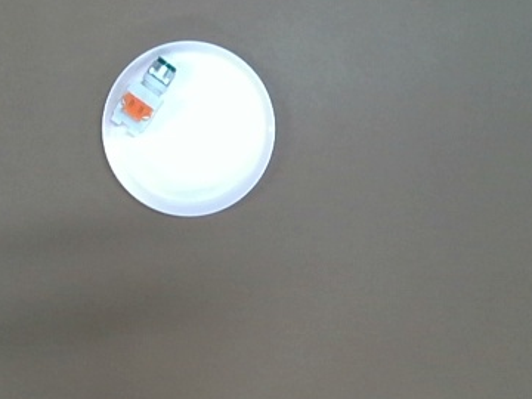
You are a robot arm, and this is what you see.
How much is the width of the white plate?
18.3 centimeters.
